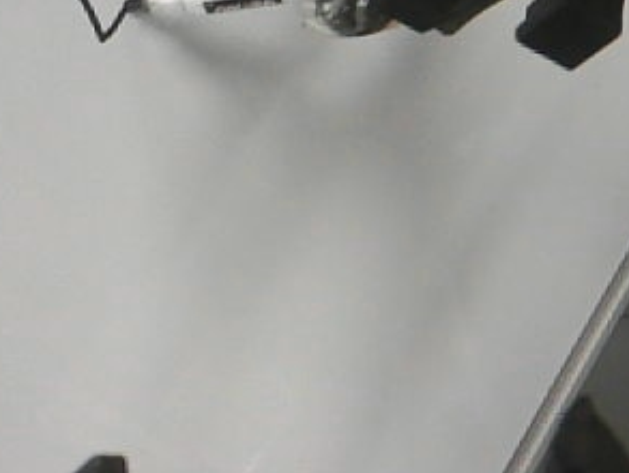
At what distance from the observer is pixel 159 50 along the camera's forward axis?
38.6 cm

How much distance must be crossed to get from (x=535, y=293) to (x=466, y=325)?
47 millimetres

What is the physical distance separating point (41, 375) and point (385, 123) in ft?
0.584

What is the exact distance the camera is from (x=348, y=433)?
1.459ft

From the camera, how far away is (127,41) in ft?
1.242

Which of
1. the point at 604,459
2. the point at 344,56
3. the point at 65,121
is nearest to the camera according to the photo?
the point at 604,459

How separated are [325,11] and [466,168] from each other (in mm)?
137

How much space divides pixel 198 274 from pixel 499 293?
0.163 meters

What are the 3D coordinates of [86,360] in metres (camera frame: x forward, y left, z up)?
(0.374, 0.080, -0.044)

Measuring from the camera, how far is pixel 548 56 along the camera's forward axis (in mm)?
268

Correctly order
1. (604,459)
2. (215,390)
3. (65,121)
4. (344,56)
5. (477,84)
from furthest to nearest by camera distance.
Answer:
(477,84) > (344,56) > (215,390) > (65,121) > (604,459)

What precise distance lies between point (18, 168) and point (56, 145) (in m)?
0.016

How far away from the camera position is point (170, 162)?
0.390m

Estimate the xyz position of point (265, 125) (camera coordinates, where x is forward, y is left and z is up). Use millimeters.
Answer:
(414, 19, 43)

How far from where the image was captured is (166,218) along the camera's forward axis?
390 mm

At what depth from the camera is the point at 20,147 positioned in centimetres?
35.7

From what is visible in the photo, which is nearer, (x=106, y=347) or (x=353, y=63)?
(x=106, y=347)

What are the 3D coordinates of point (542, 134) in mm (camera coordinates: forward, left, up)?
(505, -109, 49)

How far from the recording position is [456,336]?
47.9 cm

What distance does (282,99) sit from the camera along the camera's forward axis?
0.418 meters

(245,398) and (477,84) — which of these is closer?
(245,398)

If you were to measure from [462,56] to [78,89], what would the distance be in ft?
0.600

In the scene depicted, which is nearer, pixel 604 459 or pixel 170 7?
pixel 604 459
